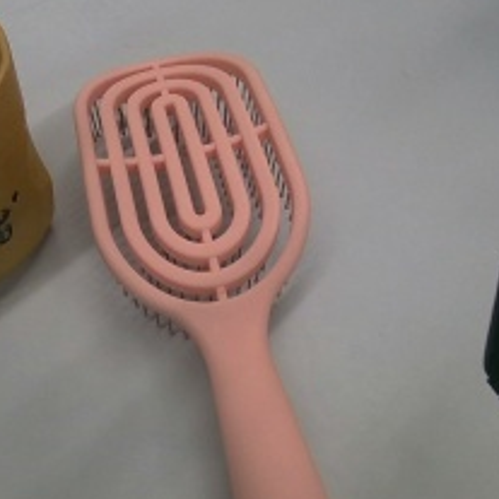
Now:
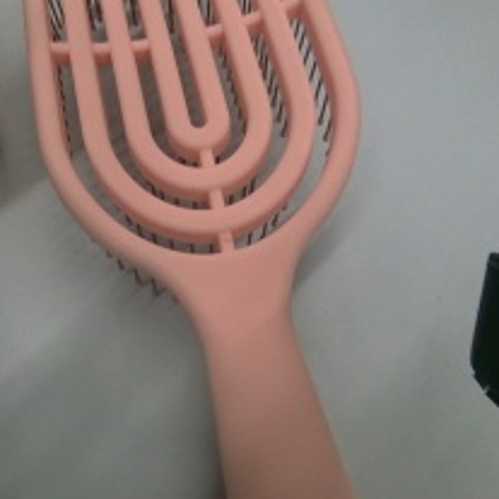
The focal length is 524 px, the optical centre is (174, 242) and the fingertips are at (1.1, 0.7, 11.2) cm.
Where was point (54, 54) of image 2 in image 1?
[99, 166]
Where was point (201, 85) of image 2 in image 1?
[200, 184]
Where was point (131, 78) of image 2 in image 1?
[152, 181]
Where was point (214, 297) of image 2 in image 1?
[214, 333]
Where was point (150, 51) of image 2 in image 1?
[165, 163]
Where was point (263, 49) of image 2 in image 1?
[243, 160]
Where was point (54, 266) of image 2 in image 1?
[96, 315]
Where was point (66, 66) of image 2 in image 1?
[107, 173]
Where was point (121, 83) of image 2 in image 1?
[145, 184]
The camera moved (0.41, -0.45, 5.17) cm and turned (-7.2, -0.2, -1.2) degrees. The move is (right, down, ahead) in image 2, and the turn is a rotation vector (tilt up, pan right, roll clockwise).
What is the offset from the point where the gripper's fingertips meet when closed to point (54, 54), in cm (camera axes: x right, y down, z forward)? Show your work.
In image 1: (99, 166)
Lens distortion: small
Without the rotation = (99, 166) rotated by (7.2, 0.2, 1.2) degrees = (101, 96)
Shift in x = 101 − 54 = 47 px
Pixels from centre = 101 − 174 = -73 px
Depth = (focal length × move right − pixels from centre × move ahead) / shift = (524 × 0.41 − (-73) × 5.17) / 47 = (214.84 − (-377.41)) / 47 = 592.25 / 47 = 12.6 cm
Right of the camera = (x − centre x) × depth / focal length = (54 − 174) × 12.6 / 524 = -2.9 cm
Down from the camera = (y − centre y) × depth / focal length = (54 − 242) × 12.6 / 524 = -4.5 cm
Offset = (right, down, depth) − fingertips = (-2.9, -4.5, 12.6) − (1.1, 0.7, 11.2) = (-4.0, -5.2, 1.4) cm
Between the fingers? no
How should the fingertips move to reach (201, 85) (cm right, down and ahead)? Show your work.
In image 1: (200, 184)
Lens distortion: small
Without the rotation = (200, 184) rotated by (7.2, 0.2, 1.2) degrees = (204, 117)
Shift in y = 117 − 85 = 32 px
Pixels from centre = 117 − 242 = -125 px
Depth = (focal length × move down − pixels from centre × move ahead) / shift = (524 × (-0.45) − (-125) × 5.17) / 32 = (-235.8 − (-646.25)) / 32 = 410.45 / 32 = 12.8 cm
Right of the camera = (x − centre x) × depth / focal length = (201 − 174) × 12.8 / 524 = 0.7 cm
Down from the camera = (y − centre y) × depth / focal length = (85 − 242) × 12.8 / 524 = -3.8 cm
Offset = (right, down, depth) − fingertips = (0.7, -3.8, 12.8) − (1.1, 0.7, 11.2) = (-0.4, -4.5, 1.6) cm
Between the fingers? no
